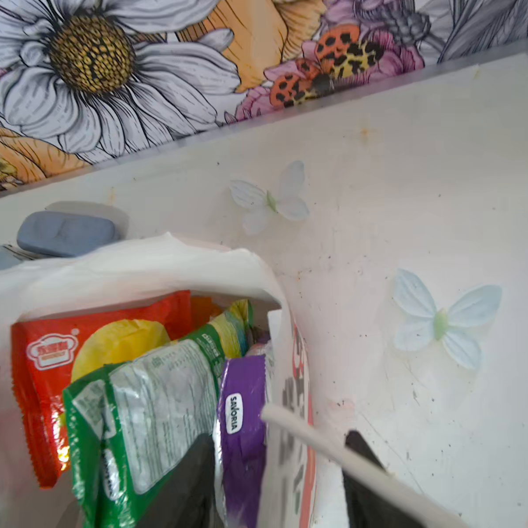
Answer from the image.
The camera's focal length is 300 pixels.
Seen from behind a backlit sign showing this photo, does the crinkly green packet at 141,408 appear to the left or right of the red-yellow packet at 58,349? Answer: left
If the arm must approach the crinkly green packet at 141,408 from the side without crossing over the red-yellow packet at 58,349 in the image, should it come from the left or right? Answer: right
